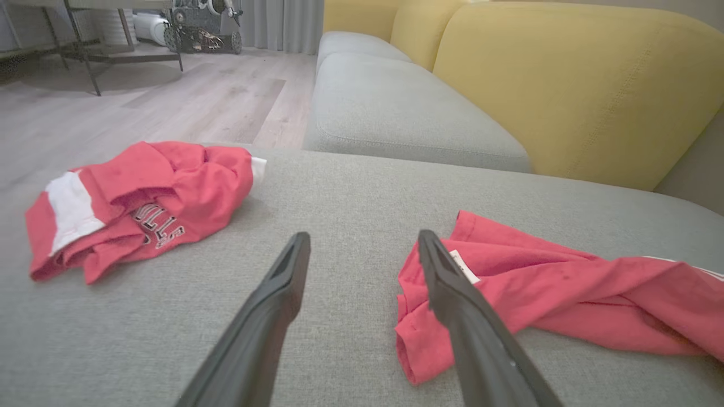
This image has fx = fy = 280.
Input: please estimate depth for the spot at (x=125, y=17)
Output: 2.21 m
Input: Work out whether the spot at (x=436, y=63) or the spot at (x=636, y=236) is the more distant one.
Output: the spot at (x=436, y=63)
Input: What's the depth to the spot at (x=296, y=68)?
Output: 2.61 m
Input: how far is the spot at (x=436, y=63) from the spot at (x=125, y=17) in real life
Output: 2.67 m
